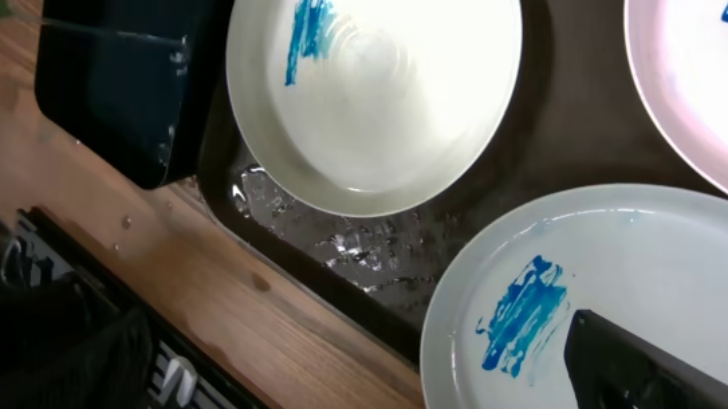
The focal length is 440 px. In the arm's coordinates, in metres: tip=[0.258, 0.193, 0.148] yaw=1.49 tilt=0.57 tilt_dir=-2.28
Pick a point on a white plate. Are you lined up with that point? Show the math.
White plate: at (673, 259)
Spot straight below the gripper: (494, 209)
Offset right in the image ≈ 0.080 m
Offset up in the image ≈ -0.014 m
Image right, in the arm's axes = (cos(yaw), sin(yaw)) = (cos(1.49), sin(1.49)) = (0.081, 0.997)
Image up, in the arm's axes = (-sin(yaw), cos(yaw)) = (-0.997, 0.081)
Move = offset right × image right + offset up × image up = 0.080 × (0.081, 0.997) + (-0.014) × (-0.997, 0.081) = (0.020, 0.079) m
Goal = tip + move = (0.258, 0.193) + (0.020, 0.079) = (0.278, 0.272) m
Distance to move = √(0.020² + 0.079²) = 0.081 m
Lined up (within 0.02 m)? 0.081 ≥ 0.02, so no
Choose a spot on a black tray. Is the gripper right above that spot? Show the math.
Black tray: at (578, 138)
Spot straight below the gripper: (494, 209)
Offset right in the image ≈ 0.039 m
Offset up in the image ≈ 0.039 m
Image right, in the arm's axes = (cos(yaw), sin(yaw)) = (cos(1.49), sin(1.49)) = (0.081, 0.997)
Image up, in the arm's axes = (-sin(yaw), cos(yaw)) = (-0.997, 0.081)
Move = offset right × image right + offset up × image up = 0.039 × (0.081, 0.997) + 0.039 × (-0.997, 0.081) = (-0.036, 0.042) m
Goal = tip + move = (0.258, 0.193) + (-0.036, 0.042) = (0.222, 0.235) m
Distance to move = √((-0.036)² + 0.042²) = 0.055 m
Lined up (within 0.02 m)? 0.055 ≥ 0.02, so no
